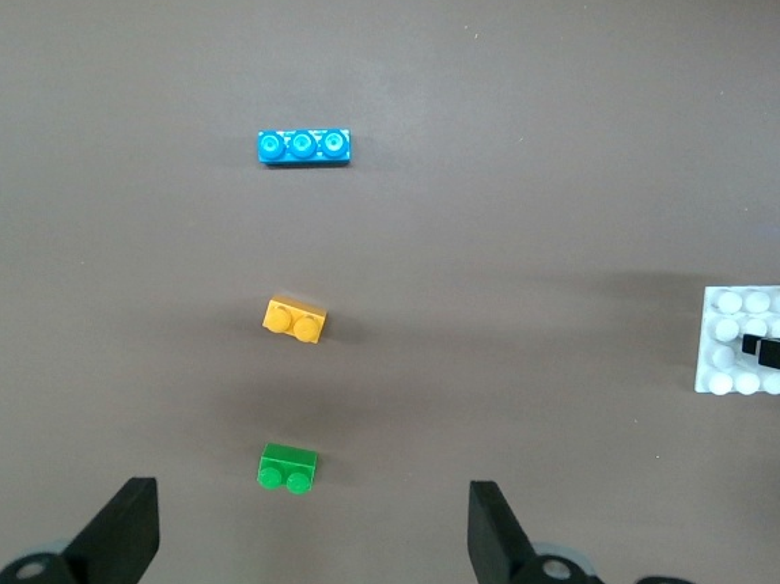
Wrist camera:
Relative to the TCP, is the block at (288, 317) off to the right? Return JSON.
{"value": false}
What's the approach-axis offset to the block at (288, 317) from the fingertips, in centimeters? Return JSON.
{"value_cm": 39.7}
